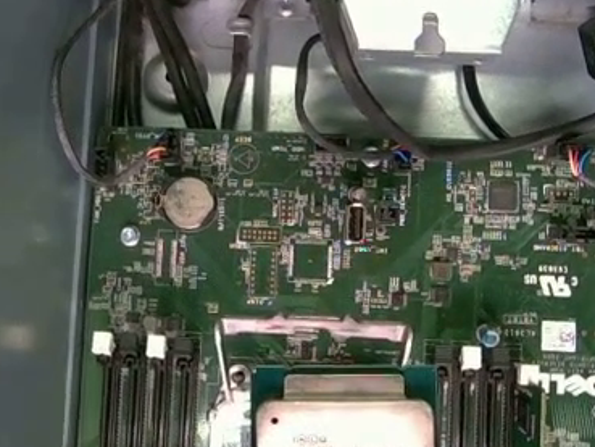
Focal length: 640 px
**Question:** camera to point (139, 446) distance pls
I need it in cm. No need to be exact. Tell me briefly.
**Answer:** That's 25 centimeters.

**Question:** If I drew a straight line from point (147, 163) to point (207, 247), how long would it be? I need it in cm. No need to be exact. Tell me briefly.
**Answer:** I'd say 4 centimeters.

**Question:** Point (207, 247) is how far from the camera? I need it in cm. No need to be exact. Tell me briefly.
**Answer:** Around 25 centimeters.

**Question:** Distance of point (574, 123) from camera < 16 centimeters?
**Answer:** no

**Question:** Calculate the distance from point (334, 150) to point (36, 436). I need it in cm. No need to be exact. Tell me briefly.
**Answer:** I'd say 15 centimeters.

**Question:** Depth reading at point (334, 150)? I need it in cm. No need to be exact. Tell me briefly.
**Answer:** Approximately 24 centimeters.

